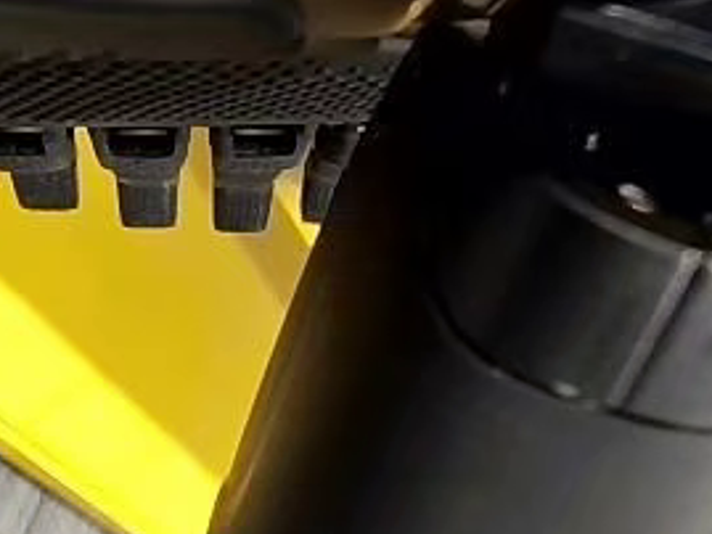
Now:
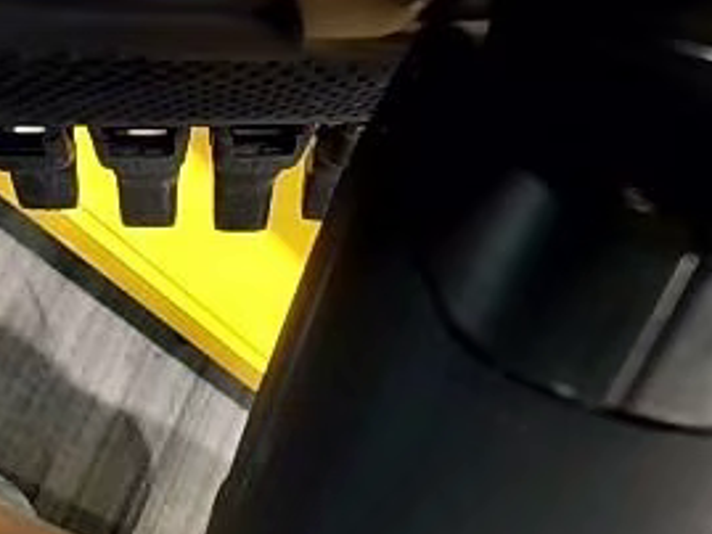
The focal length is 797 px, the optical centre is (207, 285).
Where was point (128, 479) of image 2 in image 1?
out of view
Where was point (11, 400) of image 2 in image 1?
out of view
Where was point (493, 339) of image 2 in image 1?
on the gripper
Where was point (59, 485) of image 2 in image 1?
out of view
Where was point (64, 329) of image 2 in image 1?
out of view
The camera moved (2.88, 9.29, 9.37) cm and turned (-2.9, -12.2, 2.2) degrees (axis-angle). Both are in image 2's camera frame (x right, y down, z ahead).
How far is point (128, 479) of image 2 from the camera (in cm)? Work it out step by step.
In image 1: out of view, so can't triangulate
Depth by eye ≈ 76.0 cm
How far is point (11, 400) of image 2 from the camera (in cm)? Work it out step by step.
In image 1: out of view, so can't triangulate
Depth by eye ≈ 67.5 cm
